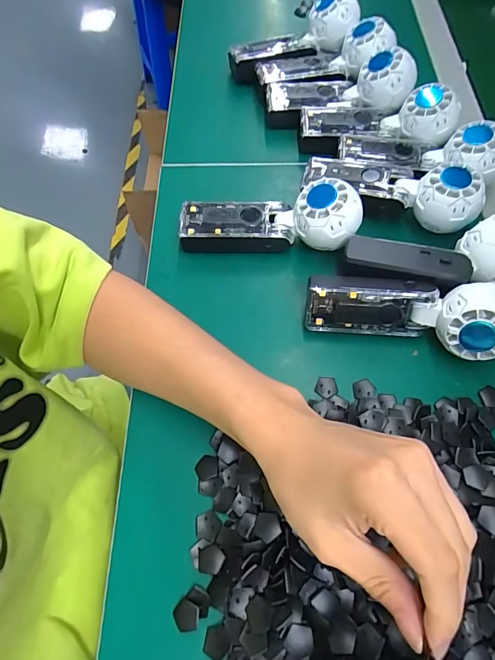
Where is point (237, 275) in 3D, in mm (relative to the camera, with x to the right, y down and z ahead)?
(-8, -52, 387)

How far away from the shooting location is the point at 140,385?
30.9cm

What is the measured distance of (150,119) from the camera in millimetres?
1095

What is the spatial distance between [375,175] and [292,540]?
0.330 meters

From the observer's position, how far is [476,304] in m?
0.294

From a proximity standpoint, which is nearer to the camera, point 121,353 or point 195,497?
point 121,353

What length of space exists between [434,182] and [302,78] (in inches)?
8.66

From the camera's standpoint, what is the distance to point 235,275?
38.7 cm

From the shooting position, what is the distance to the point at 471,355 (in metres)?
0.309

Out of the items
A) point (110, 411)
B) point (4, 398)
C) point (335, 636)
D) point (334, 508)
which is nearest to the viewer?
point (334, 508)

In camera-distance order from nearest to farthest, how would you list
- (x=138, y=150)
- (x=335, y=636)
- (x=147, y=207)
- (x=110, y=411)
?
1. (x=335, y=636)
2. (x=110, y=411)
3. (x=147, y=207)
4. (x=138, y=150)

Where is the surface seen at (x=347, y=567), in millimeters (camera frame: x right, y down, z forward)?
(50, 117, 190)

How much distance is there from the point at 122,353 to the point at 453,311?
25.7 cm

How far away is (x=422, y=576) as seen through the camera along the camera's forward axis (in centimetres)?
15.8

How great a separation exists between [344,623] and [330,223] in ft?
0.978

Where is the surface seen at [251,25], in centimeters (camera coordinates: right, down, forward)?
(0.9, -46.6, 61.9)

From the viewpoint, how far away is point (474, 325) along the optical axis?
29.5cm

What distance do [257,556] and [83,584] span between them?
261 millimetres

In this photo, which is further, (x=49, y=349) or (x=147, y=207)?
(x=147, y=207)

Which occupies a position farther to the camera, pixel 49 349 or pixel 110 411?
pixel 110 411

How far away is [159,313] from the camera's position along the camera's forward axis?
299 mm

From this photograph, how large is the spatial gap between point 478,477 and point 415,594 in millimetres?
137

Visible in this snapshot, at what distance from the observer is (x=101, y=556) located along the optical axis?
43.8 cm
